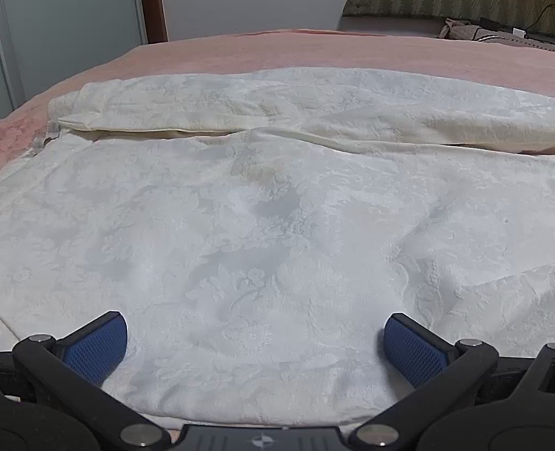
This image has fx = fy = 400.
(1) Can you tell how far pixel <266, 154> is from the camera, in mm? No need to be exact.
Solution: 264
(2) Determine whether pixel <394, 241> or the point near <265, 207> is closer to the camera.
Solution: pixel <394, 241>
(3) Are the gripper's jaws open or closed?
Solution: Open
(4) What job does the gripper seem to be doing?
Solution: Probably folding the cloth
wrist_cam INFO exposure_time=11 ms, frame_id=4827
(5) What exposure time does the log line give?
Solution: 11 ms
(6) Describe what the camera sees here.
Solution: A large piece of white cloth with a woven floral pattern lies on a pink-covered surface that looks like a bed. Two black gripper fingers with blue pads reach in from the bottom of the view. Behind are a pale grey-blue panel on the left and a greenish padded surface at the top right.
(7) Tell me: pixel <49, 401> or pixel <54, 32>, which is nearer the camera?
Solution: pixel <49, 401>
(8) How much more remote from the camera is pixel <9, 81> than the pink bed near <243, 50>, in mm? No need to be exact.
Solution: 197
